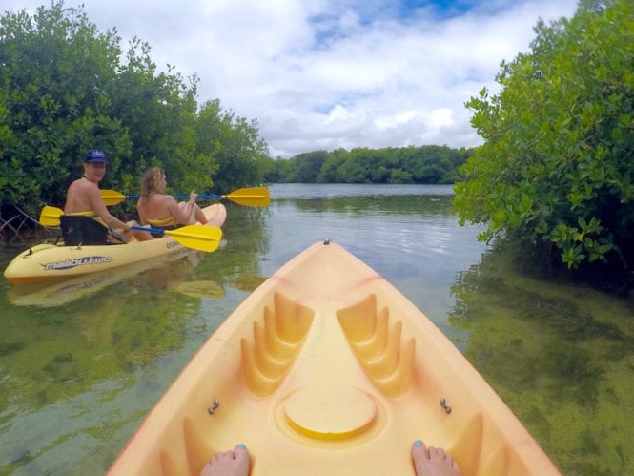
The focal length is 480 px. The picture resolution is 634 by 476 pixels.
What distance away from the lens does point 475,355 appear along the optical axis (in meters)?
3.78

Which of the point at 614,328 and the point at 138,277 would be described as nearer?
the point at 614,328

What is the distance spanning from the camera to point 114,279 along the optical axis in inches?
248

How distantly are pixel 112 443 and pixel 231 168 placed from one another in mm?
27335

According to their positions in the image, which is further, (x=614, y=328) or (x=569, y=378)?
(x=614, y=328)

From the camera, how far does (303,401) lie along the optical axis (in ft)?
7.87

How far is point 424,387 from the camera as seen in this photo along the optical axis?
8.47ft

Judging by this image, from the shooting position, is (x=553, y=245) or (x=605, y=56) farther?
(x=553, y=245)

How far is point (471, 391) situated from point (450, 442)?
9.7 inches

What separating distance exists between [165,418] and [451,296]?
4.32 meters

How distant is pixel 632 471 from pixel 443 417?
38.0 inches

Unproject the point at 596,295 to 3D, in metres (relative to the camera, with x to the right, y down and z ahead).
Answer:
(3.08, 0.63, 5.29)

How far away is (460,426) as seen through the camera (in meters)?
2.12

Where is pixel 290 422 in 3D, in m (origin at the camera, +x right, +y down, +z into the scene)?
(-0.13, 0.87, 2.26)

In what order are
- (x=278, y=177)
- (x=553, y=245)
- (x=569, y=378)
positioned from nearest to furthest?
(x=569, y=378) → (x=553, y=245) → (x=278, y=177)

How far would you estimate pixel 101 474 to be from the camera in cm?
231

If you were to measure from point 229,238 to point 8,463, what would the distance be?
844cm

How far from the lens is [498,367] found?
3.54 m

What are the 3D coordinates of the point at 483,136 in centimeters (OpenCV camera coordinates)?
(238, -144, 687)

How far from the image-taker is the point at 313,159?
7229 centimetres

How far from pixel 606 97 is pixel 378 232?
711 cm

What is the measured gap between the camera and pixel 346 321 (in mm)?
3751

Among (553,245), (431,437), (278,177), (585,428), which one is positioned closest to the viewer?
(431,437)
